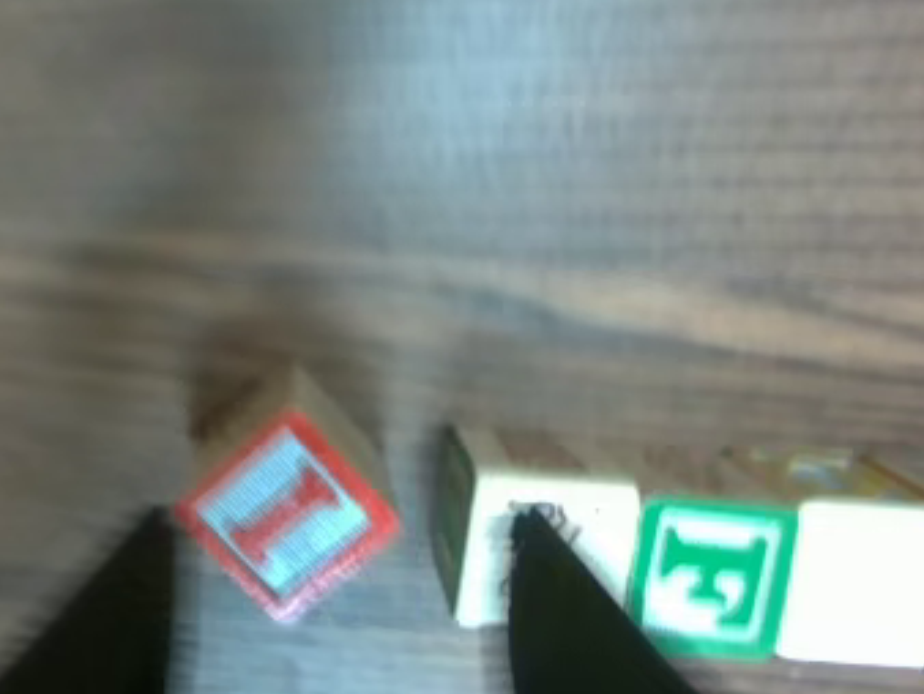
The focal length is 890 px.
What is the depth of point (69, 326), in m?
0.18
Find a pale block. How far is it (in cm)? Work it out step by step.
Position in the image: (870, 542)
Edges: (854, 663), (880, 501)
Apparent size = sqrt((880 - 854)^2 + (663 - 501)^2) = 164 px
Actual size: about 3.1 cm
Distance from the camera = focal length * actual size / apparent size = 890 * 3.1 / 164 = 16.8 cm
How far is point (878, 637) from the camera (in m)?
0.16
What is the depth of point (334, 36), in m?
0.18
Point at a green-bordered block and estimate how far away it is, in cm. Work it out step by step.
Position in the image: (714, 542)
Edges: (634, 569), (786, 588)
Apparent size = sqrt((786 - 634)^2 + (588 - 569)^2) = 153 px
Actual size: about 2.9 cm
Distance from the camera = focal length * actual size / apparent size = 890 * 2.9 / 153 = 16.9 cm
